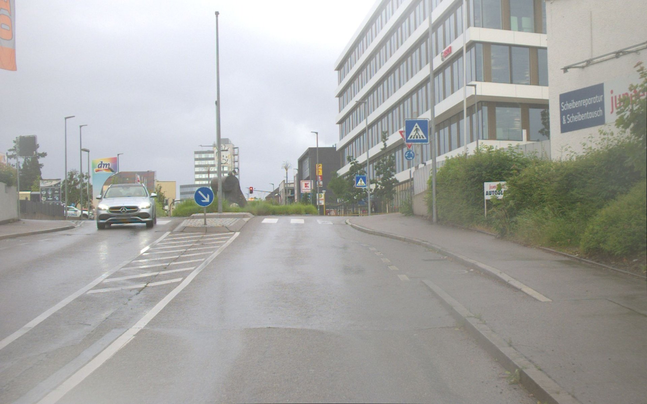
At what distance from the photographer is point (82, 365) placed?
967 cm

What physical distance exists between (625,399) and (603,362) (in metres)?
1.42

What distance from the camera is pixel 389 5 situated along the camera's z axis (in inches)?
1430

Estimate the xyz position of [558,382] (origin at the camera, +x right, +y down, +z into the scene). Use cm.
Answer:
(167, 129, 816)

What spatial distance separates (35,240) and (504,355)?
71.9 ft

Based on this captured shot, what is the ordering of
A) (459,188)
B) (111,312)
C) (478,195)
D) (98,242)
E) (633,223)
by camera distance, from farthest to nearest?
(459,188) > (478,195) > (98,242) > (633,223) > (111,312)

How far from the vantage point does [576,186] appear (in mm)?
22487

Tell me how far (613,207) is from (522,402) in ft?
37.0

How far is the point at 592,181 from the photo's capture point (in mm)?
21858

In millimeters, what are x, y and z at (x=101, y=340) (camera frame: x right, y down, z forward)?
(-2128, 1378, 11191)

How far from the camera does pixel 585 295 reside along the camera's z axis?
43.9ft

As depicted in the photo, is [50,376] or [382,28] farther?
[382,28]

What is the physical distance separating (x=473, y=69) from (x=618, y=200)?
17.3 metres

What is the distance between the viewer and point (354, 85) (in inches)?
1442

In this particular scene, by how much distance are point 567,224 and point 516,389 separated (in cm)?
1342

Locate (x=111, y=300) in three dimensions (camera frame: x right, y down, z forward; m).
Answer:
(-2.71, 1.32, 14.90)

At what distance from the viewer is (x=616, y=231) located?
17.8 metres

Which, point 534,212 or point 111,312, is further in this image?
point 534,212

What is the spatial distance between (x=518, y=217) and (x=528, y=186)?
28.4 inches

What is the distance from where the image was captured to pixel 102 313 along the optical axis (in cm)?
1333

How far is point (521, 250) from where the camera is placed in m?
21.4

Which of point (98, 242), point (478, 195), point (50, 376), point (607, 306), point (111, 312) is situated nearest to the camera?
point (50, 376)

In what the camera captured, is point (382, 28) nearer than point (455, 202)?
No
